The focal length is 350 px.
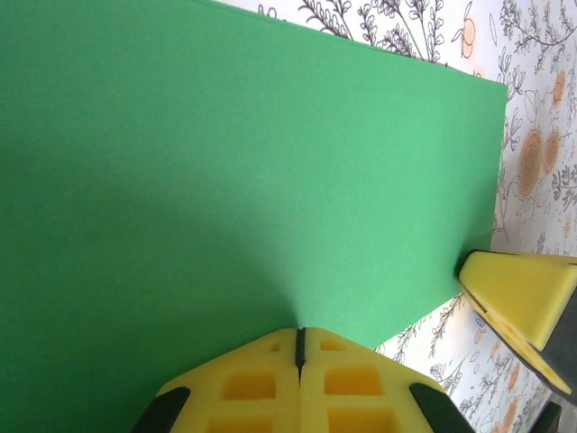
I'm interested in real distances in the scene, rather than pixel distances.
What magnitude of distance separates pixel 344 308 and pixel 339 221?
0.028 metres

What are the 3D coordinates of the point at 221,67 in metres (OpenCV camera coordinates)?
(-0.014, -0.029, 0.068)

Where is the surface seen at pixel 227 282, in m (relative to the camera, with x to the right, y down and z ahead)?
(-0.014, 0.015, 0.078)

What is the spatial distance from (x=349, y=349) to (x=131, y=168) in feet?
0.188

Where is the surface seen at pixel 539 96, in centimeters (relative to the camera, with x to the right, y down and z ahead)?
(13.7, -6.7, 19.2)

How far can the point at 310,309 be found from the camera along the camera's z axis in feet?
0.320

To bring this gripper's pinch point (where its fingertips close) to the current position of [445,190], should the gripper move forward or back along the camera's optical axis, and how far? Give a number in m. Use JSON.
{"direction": "forward", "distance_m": 0.042}

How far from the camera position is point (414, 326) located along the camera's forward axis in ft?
0.460

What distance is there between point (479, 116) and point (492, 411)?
20.7cm

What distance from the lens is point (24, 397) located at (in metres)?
0.057

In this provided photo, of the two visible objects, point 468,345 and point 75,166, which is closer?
point 75,166

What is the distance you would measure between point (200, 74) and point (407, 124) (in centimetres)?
7.1

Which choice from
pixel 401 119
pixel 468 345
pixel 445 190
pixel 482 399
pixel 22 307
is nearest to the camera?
pixel 22 307

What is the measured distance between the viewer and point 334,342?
3.17 inches

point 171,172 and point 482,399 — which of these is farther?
point 482,399

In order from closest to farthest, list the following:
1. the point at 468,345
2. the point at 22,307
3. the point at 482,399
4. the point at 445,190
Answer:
the point at 22,307
the point at 445,190
the point at 468,345
the point at 482,399

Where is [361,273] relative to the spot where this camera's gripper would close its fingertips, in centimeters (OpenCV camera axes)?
(2.0, -1.7, 1.5)

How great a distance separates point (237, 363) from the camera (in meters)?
0.072

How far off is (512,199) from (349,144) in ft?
0.467

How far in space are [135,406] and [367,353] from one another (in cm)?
4.9

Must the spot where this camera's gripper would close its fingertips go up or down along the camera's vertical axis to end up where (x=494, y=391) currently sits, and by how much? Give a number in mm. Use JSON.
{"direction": "down", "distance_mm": 82}

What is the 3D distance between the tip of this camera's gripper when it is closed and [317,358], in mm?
21

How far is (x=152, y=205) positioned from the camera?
6.5 cm

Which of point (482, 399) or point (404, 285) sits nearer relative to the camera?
point (404, 285)

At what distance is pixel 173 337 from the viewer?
72 mm

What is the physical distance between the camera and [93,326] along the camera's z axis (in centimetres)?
6.2

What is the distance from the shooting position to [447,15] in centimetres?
11.8
